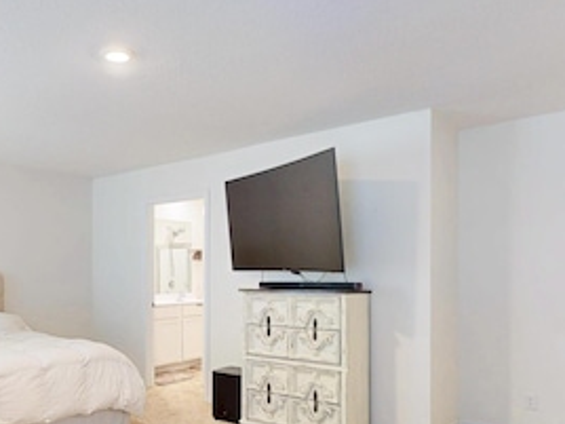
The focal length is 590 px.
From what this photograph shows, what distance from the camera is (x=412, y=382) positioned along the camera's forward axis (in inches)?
158

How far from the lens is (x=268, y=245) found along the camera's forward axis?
171 inches

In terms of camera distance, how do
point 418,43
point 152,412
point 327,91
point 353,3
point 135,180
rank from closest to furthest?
point 353,3 < point 418,43 < point 327,91 < point 152,412 < point 135,180

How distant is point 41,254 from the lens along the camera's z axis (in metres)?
5.57

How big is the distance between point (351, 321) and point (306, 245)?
23.0 inches

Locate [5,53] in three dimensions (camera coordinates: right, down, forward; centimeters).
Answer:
(-134, -76, 273)

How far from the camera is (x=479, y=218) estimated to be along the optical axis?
179 inches

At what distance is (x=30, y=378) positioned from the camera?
10.2 feet

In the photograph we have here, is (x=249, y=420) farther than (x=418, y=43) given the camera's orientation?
Yes

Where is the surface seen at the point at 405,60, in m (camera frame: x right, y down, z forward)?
(0.57, -0.73, 3.16)

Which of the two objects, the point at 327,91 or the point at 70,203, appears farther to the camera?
the point at 70,203

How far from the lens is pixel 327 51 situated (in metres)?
2.98

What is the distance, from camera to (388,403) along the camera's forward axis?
4088 mm

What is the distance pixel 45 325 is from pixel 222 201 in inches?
89.0

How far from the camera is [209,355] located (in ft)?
16.8

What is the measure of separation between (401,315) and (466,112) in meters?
1.38

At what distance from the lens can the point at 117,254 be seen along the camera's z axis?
19.4ft

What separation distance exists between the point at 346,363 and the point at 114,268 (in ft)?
9.87

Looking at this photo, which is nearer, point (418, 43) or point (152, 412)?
point (418, 43)

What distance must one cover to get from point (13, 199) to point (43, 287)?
3.06 ft

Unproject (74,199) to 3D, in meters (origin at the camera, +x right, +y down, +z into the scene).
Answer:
(-2.22, -0.14, 6.00)

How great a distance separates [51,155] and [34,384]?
2462mm

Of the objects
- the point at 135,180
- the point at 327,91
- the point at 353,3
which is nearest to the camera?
the point at 353,3
